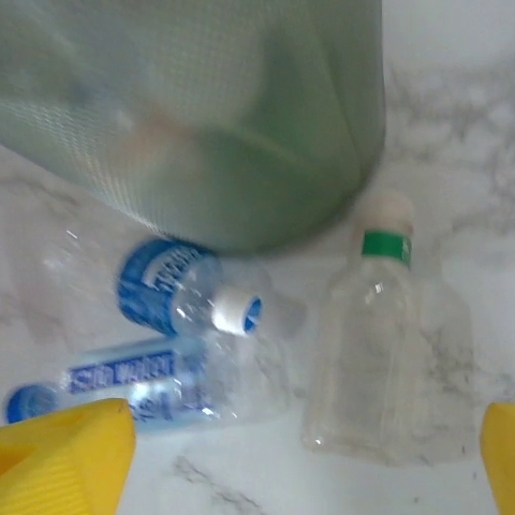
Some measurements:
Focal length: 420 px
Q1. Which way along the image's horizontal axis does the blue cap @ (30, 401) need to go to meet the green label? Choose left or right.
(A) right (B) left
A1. (A)

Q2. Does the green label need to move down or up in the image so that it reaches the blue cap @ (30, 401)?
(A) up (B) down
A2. (B)

